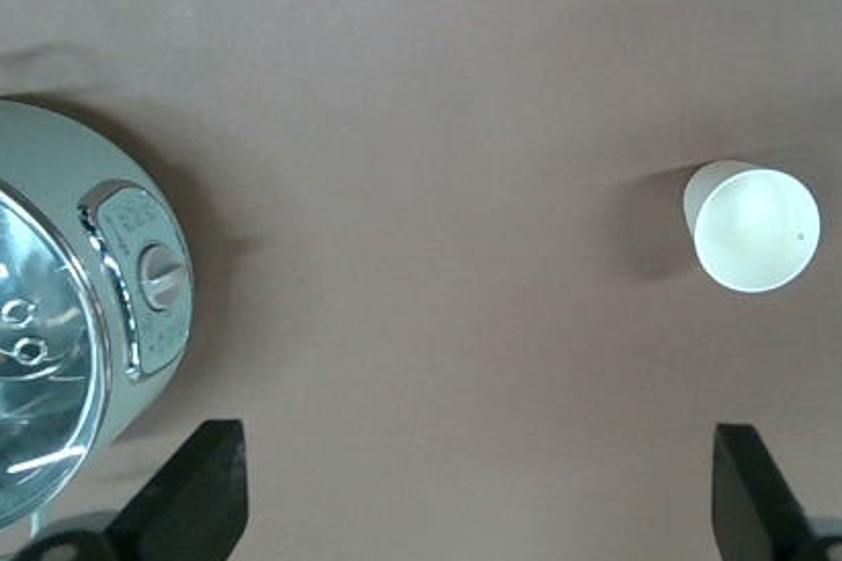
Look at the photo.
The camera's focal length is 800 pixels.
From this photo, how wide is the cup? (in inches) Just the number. 3.1
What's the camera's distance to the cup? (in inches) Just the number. 19.1
